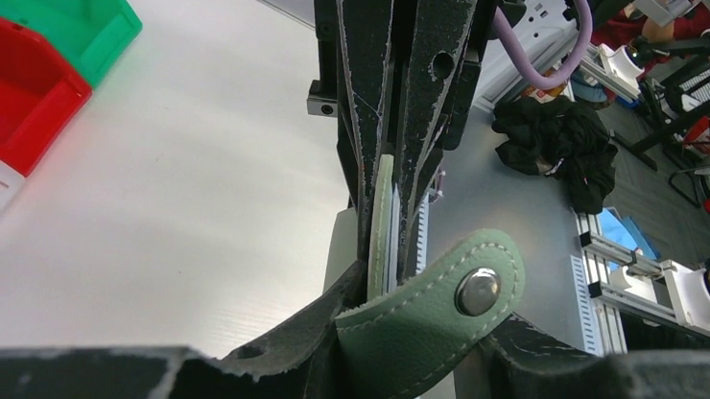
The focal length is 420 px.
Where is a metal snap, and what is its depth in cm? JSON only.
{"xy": [477, 290], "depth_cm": 8.6}
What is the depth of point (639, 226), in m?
2.923
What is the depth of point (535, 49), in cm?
49.4
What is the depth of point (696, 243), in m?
3.351
